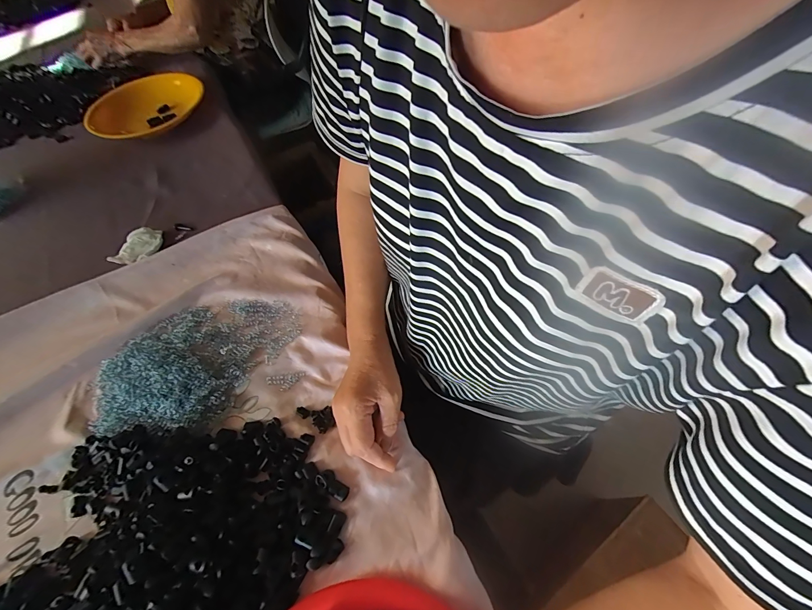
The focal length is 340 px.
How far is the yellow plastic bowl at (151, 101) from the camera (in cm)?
75.8
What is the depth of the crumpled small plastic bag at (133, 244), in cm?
55.5
